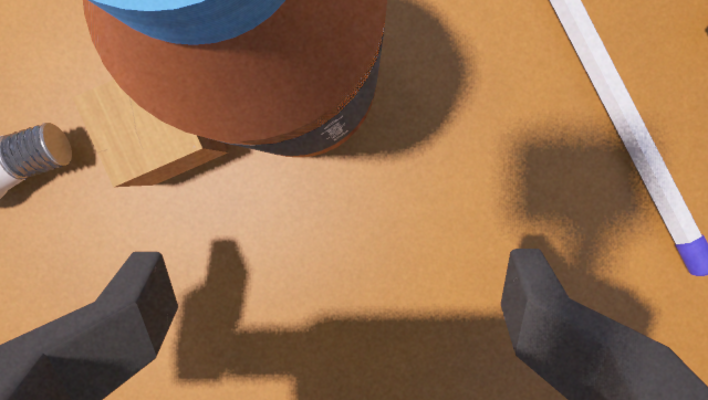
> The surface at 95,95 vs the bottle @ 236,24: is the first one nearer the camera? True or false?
False
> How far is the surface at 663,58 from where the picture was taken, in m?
Around 0.161 m
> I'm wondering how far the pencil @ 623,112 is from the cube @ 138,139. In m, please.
Around 0.144 m
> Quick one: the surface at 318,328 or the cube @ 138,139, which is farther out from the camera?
The surface at 318,328
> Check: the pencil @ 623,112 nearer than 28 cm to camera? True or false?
True
